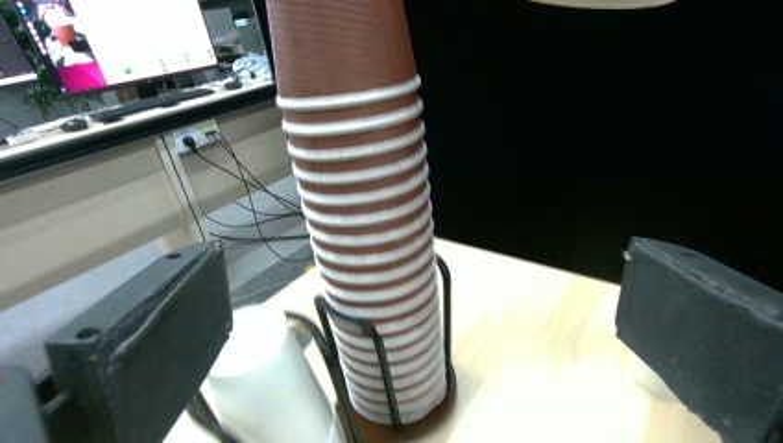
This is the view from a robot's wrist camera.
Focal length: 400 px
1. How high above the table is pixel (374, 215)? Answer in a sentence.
It's 0.201 m up.
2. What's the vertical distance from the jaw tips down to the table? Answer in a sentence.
I'd estimate 0.246 m.
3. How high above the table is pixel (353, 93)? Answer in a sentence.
It's 0.271 m up.
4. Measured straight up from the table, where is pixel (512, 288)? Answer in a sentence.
It's 0.000 m up.
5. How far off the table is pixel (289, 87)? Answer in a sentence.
Its height is 0.278 m.
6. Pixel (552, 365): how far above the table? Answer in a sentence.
Its height is 0.000 m.
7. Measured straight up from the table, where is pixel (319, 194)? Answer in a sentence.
Its height is 0.216 m.
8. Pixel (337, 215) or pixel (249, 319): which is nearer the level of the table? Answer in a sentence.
It's pixel (249, 319).
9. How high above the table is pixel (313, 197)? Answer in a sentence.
It's 0.214 m up.
